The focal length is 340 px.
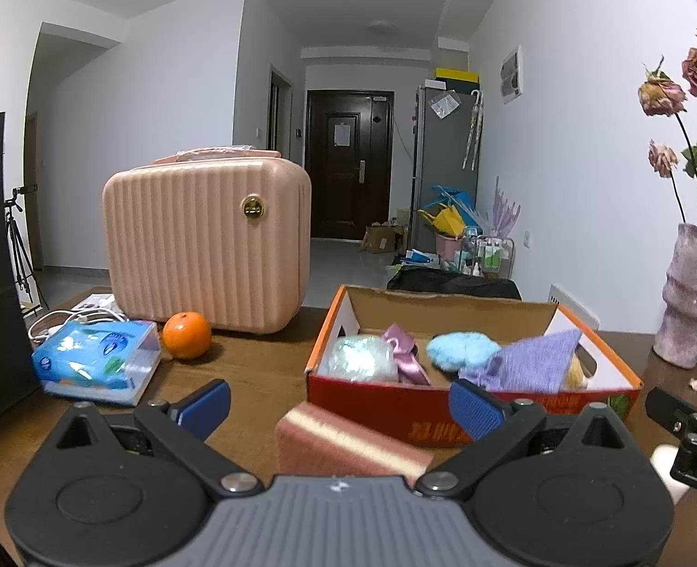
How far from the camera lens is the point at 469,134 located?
2622 millimetres

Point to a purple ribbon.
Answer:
(403, 355)

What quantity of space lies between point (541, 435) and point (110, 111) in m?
3.612

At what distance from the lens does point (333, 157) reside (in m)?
4.464

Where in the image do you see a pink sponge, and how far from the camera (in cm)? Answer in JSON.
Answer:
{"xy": [343, 443], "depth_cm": 18.9}

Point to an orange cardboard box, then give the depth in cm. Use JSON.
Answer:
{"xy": [435, 419], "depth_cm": 25.7}

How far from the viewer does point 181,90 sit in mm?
2273

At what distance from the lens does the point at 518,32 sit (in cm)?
151.9

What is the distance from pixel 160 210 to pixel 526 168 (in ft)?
6.144

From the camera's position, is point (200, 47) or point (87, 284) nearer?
point (200, 47)

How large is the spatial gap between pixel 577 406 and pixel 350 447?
8.26 inches

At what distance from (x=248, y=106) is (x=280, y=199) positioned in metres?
2.719

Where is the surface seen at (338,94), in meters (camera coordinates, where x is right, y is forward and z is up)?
(-0.125, 4.167, 2.570)

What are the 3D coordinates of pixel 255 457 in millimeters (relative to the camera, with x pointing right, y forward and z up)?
(-77, 254, -144)

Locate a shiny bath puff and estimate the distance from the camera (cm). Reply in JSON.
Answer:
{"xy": [362, 357], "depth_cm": 27.4}

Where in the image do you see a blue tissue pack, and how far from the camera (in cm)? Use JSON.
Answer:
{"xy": [94, 361], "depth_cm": 27.4}

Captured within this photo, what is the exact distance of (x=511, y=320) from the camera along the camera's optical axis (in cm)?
45.5

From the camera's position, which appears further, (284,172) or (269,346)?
(269,346)

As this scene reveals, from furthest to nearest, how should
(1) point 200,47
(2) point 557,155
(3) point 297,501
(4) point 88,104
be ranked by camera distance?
(4) point 88,104
(1) point 200,47
(2) point 557,155
(3) point 297,501

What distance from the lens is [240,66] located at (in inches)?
89.36

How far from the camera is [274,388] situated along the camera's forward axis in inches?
13.75

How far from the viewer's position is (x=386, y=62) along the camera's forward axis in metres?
3.861

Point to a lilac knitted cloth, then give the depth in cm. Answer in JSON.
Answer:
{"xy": [531, 363], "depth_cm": 26.0}
